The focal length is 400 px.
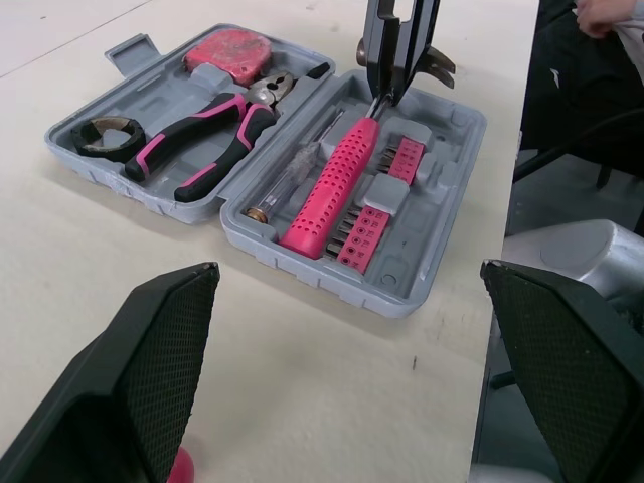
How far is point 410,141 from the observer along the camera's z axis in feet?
0.921

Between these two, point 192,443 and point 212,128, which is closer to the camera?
point 192,443

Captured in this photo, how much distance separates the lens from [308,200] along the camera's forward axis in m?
0.233

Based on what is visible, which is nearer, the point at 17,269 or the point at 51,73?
the point at 17,269

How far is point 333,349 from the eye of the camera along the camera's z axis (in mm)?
198

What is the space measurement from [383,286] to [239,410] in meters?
0.094

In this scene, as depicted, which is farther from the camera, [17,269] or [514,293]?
[17,269]

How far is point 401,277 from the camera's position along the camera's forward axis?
21.9cm

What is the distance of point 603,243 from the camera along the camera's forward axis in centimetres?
33.5

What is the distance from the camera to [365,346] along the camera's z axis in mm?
201

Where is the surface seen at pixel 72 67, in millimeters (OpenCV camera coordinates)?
(-211, -149, 332)

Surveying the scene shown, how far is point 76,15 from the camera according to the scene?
0.388 metres

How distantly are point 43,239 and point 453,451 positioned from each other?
9.46 inches

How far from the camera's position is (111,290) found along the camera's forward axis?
20.7cm

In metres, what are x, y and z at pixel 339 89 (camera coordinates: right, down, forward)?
(0.013, -0.121, 0.309)

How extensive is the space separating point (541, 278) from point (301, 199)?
0.581 feet

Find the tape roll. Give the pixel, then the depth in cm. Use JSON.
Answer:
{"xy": [92, 134], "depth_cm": 25.7}

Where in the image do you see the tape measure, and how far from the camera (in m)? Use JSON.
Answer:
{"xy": [226, 51], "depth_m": 0.322}

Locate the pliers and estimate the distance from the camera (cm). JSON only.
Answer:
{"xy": [253, 106], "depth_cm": 28.2}

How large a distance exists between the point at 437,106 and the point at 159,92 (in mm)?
214
